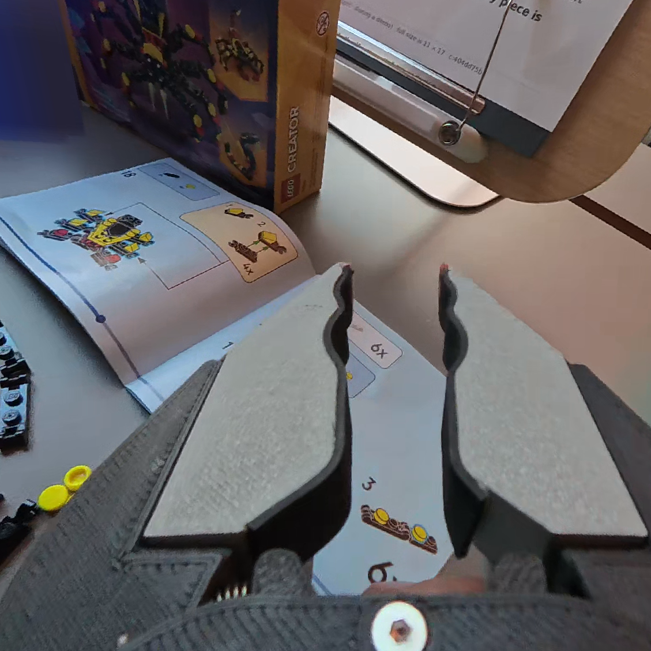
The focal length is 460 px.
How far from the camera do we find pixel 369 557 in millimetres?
163

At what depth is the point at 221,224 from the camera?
239mm

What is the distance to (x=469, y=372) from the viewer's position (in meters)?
0.089

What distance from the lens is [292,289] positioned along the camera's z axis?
240 mm

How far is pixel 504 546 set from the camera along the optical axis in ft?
0.218

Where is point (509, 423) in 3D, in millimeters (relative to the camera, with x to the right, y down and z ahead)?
(32, 17, 77)

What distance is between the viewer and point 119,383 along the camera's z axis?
0.200 m

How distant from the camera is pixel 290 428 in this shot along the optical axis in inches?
3.22

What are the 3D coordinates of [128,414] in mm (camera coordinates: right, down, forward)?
(-72, 34, 192)

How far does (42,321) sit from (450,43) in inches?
9.10

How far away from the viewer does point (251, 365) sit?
97 mm

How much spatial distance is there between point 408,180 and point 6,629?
299mm

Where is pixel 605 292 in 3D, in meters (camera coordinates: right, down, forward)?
(0.176, -0.020, 0.265)

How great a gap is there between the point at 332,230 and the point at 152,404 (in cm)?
13.9

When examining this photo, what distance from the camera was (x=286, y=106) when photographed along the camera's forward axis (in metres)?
0.230
